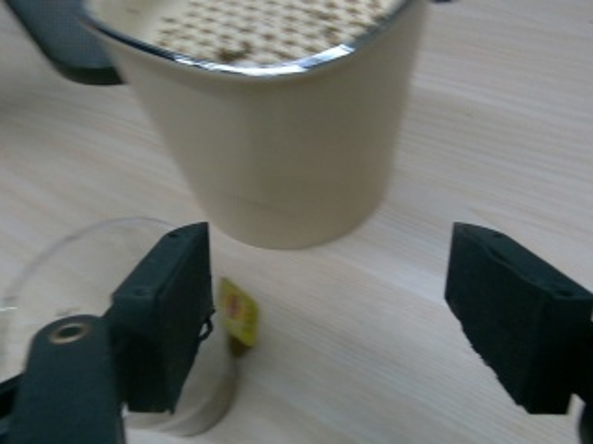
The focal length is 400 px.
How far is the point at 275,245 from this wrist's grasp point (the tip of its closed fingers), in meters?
0.13

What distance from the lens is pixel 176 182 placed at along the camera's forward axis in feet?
0.92

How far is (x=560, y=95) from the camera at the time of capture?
0.971 feet

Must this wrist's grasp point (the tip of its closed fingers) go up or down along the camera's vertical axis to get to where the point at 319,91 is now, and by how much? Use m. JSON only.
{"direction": "up", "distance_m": 0.054}

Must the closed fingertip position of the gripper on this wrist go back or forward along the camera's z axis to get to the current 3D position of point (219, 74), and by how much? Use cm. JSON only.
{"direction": "forward", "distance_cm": 2.3}

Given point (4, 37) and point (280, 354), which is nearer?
point (280, 354)

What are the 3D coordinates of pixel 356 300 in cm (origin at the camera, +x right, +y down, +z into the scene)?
(3.2, 4.2, 21.7)

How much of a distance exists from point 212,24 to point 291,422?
195mm

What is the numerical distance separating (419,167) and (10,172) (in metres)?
0.30

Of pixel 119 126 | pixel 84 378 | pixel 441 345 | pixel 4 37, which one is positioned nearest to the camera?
pixel 84 378

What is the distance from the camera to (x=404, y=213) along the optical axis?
247 mm

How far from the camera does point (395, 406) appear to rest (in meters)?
0.19

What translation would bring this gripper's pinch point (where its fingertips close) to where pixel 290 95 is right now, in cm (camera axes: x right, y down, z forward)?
(-1.0, -5.2, 3.3)

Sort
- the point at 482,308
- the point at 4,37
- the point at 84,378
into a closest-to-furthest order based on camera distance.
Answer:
the point at 84,378, the point at 482,308, the point at 4,37

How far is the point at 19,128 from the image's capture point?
330mm

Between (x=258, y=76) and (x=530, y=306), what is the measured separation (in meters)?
0.10

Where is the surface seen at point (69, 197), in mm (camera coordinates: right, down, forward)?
(-159, -18, 281)

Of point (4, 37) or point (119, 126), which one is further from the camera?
point (4, 37)

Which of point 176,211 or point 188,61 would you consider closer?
point 188,61

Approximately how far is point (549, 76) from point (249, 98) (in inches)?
10.88

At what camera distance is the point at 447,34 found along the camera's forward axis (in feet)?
1.16

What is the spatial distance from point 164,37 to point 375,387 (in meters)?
0.20

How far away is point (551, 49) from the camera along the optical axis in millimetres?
328

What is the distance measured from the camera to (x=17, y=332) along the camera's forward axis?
0.465 feet

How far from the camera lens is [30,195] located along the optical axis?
11.22 inches

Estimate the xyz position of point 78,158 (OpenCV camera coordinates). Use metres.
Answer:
(-0.165, -0.049, 0.303)

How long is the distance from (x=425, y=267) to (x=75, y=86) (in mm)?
336
